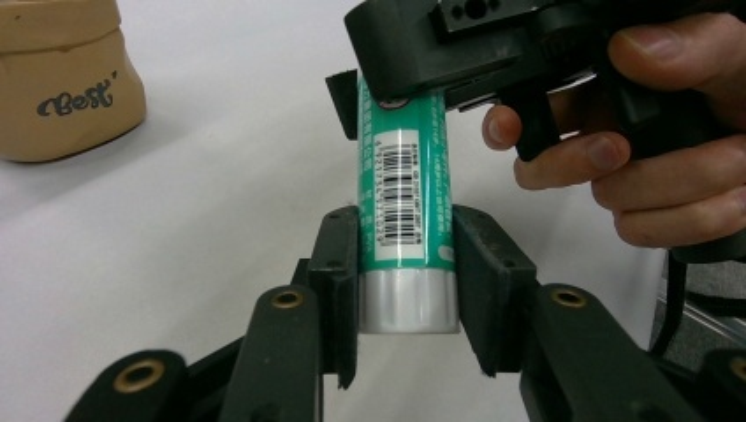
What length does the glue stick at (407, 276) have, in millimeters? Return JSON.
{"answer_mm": 50}
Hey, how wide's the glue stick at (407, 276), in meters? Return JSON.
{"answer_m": 0.019}
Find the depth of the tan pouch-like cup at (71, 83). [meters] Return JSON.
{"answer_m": 0.180}
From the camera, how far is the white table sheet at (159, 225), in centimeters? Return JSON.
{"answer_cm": 18.6}
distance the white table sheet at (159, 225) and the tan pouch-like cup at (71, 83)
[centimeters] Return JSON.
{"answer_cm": 7.8}
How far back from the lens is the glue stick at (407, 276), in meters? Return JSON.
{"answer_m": 0.075}
